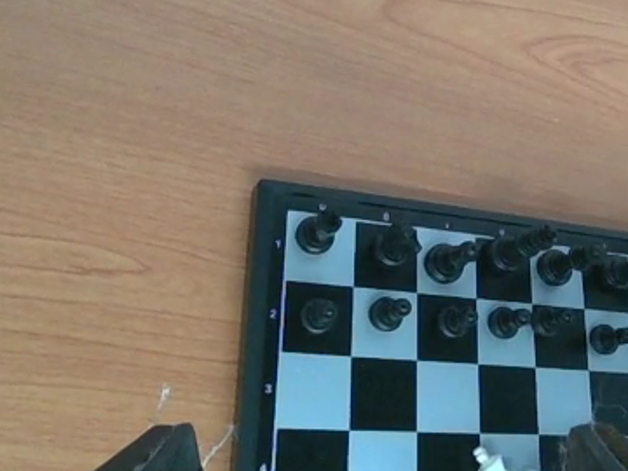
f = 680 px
[request] camera to the point at <426, 311> distance pls
[reply] about 0.319 meters
[request] How far is the point at <266, 260> to the point at <438, 410>?
[reply] about 0.104 meters
[request] Does the gap between the lens and the point at <210, 0> exceed 0.2 meters?
[reply] yes
[request] Estimate the true distance between the point at <210, 0> and the point at <426, 311>.
[reply] about 0.191 meters
[request] the depth at the point at <370, 386>?
[reply] about 0.303 meters
[request] Camera distance of the point at <438, 410>?
[reply] about 0.308 meters
